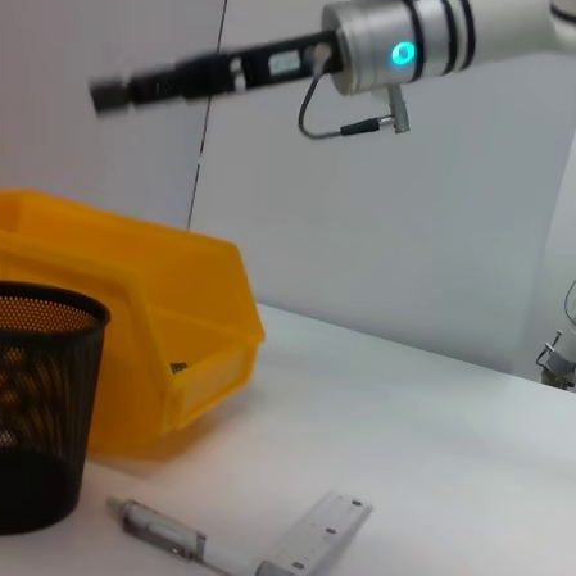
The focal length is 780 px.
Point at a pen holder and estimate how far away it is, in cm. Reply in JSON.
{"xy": [21, 344], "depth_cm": 35.6}
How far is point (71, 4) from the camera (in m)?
0.641
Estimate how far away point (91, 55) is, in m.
0.684
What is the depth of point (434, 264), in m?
0.846
